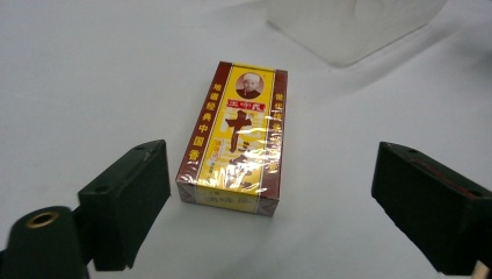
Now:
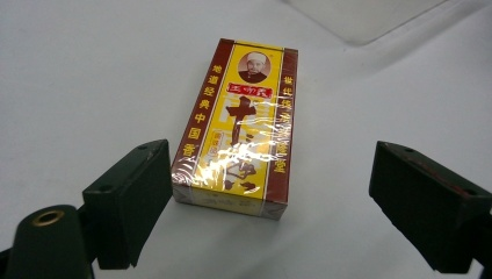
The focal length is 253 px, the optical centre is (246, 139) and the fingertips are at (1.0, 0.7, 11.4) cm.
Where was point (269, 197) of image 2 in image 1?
[263, 193]
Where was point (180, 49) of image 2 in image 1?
[184, 69]
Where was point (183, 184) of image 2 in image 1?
[190, 183]
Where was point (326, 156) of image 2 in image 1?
[314, 160]
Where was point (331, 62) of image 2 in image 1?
[317, 81]
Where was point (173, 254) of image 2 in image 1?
[175, 249]
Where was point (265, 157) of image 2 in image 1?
[259, 161]
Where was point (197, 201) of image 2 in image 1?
[201, 200]
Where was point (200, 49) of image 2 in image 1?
[201, 69]
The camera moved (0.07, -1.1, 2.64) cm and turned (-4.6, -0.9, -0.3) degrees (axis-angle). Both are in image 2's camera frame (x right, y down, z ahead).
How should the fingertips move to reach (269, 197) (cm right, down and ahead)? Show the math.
Same point in image 1: (263, 193)
Lens distortion: small
Corrected for the turn = (263, 193) rotated by (4.6, 0.9, 0.3) degrees = (267, 172)
Parallax in y = 172 - 197 = -25 px
Pixels from centre = 172 - 139 = 33 px
Depth = (focal length * move down - pixels from centre * move ahead) / parallax = (253 * (-1.1) - 33 * 2.64) / (-25) = (-278.3 - 87.12) / (-25) = -365.42 / (-25) = 14.6 cm
Right of the camera = (x - centre x) * depth / focal length = (269 - 246) * 14.6 / 253 = 1.3 cm
Down from the camera = (y - centre y) * depth / focal length = (197 - 139) * 14.6 / 253 = 3.3 cm
From the fingertips = (right, down, depth) - fingertips = (1.3, 3.3, 14.6) - (1.0, 0.7, 11.4) = (0.3, 2.6, 3.2) cm
Between the fingers? no
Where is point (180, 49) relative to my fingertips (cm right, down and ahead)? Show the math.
Same point in image 1: (184, 69)
Lens distortion: small
Corrected for the turn = (184, 69) rotated by (4.6, 0.9, 0.3) degrees = (187, 47)
Parallax in x = 187 - 180 = 7 px, too small to triangulate
Depth ≈ 26.1 cm
Right of the camera = (x - centre x) * depth / focal length = (180 - 246) * 26.1 / 253 = -6.8 cm
Down from the camera = (y - centre y) * depth / focal length = (49 - 139) * 26.1 / 253 = -9.3 cm
From the fingertips = (right, down, depth) - fingertips = (-6.8, -9.3, 26.1) - (1.0, 0.7, 11.4) = (-7.8, -10.0, 14.7) cm
Between the fingers? no
